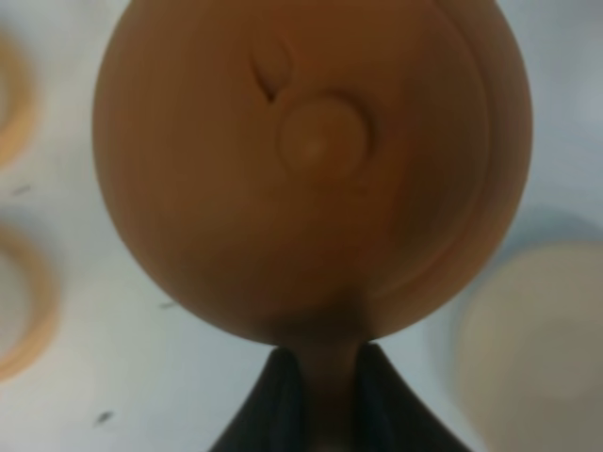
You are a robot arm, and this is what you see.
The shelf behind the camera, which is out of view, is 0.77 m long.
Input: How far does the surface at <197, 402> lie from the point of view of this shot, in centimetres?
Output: 26.5 cm
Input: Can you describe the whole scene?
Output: A smooth, rounded brown object with a small raised disc on it fills much of the view, with dark gripper parts at the bottom edge. Behind it is a pale surface with a few darker marks. Two tan rings are partly visible on the left, and a cream-coloured round item sits at the lower right, all out of focus.
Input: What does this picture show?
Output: It shows a close-up, seen from above, of a round brown object at the tip of a dark gripper, with blurry round items on a pale surface beneath it.
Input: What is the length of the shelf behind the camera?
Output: 0.77 m
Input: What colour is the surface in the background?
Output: The surface is a pale whitish grey.
